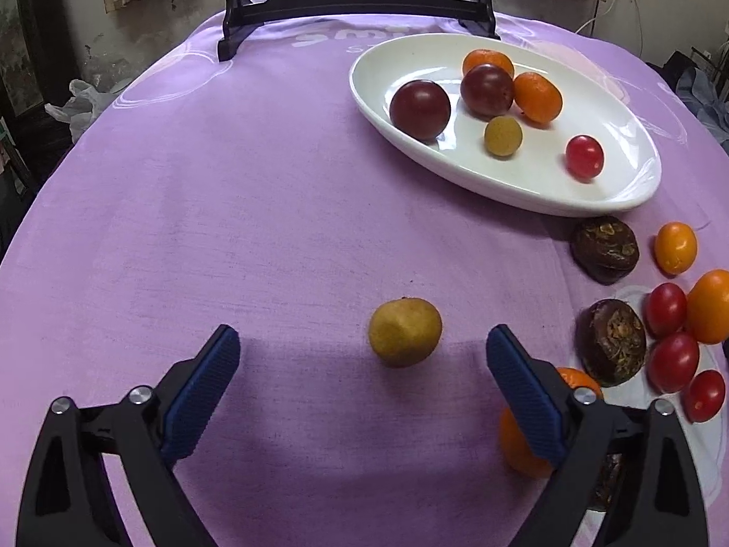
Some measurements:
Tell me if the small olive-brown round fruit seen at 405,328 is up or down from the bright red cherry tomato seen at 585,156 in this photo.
down

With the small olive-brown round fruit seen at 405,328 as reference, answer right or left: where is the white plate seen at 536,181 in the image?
right

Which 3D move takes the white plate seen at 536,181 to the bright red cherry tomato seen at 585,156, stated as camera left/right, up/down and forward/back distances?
3.6 cm to the right / 1.8 cm up / 1.1 cm back

